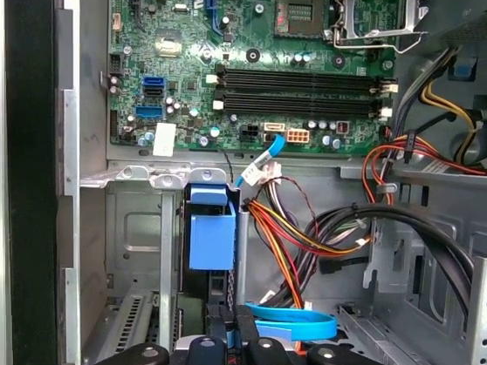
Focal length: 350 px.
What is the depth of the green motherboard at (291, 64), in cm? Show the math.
Real span ≈ 24.3 cm
Edge pixels: (110, 64), (393, 64)
Span in pixels = 393 − 110 = 283 px
Depth = focal length × real span / span in pixels = 350 × 24.3 / 283 = 30.1 cm
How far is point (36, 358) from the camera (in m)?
0.15
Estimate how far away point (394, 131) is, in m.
0.30
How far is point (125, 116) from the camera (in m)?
0.29
